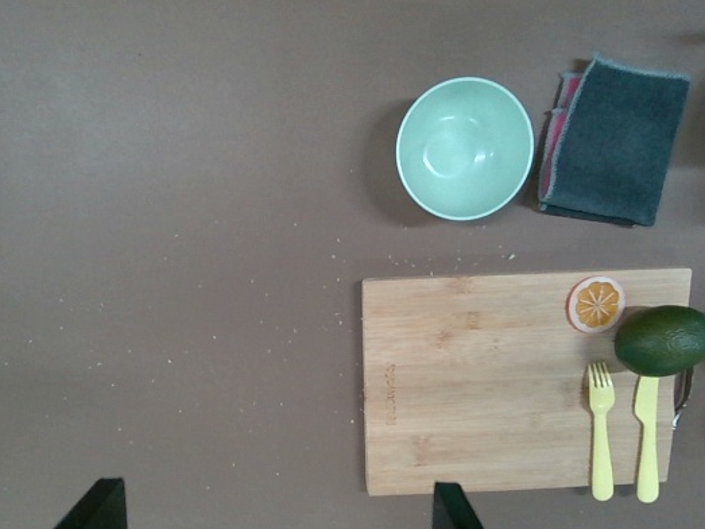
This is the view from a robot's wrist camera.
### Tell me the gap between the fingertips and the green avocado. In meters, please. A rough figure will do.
0.44 m

